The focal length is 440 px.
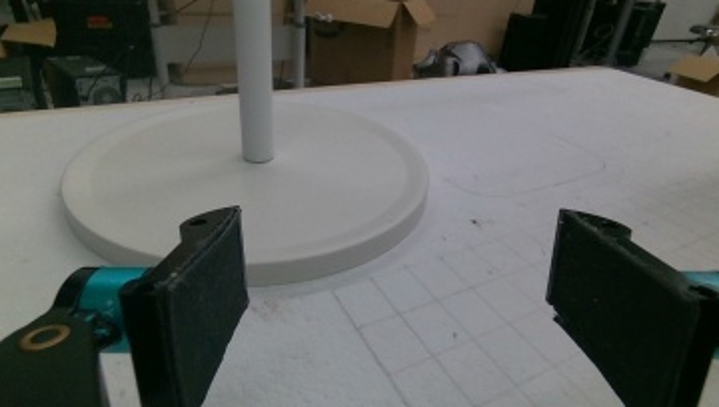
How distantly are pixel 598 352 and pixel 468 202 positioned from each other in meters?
0.19

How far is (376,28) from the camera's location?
2198 millimetres

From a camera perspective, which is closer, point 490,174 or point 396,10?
point 490,174

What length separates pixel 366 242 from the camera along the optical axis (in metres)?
0.21

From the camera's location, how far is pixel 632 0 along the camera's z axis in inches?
119.13

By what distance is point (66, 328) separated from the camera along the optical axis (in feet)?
0.20

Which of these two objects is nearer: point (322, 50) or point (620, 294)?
point (620, 294)

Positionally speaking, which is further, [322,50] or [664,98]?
[322,50]

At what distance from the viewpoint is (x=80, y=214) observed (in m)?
0.21

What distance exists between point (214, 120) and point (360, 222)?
166 mm

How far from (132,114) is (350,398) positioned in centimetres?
30.7

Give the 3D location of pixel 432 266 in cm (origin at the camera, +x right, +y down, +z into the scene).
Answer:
(3.5, 3.1, 21.2)

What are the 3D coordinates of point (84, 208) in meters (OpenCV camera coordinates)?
(-0.137, 0.003, 0.214)

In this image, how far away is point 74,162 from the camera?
25.5 cm

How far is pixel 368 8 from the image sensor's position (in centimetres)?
211.8

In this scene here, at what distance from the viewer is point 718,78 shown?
89.82 inches

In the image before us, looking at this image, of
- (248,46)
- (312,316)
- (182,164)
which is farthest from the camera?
(182,164)

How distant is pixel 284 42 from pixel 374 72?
52.5 centimetres

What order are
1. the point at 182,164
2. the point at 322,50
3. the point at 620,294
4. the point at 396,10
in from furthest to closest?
the point at 322,50 → the point at 396,10 → the point at 182,164 → the point at 620,294

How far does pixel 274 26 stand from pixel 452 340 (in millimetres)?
2093

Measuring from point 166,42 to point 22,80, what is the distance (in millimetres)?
684

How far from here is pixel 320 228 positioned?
8.43 inches

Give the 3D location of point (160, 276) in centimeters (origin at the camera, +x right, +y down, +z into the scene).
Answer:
(-3.2, 1.2, 6.9)
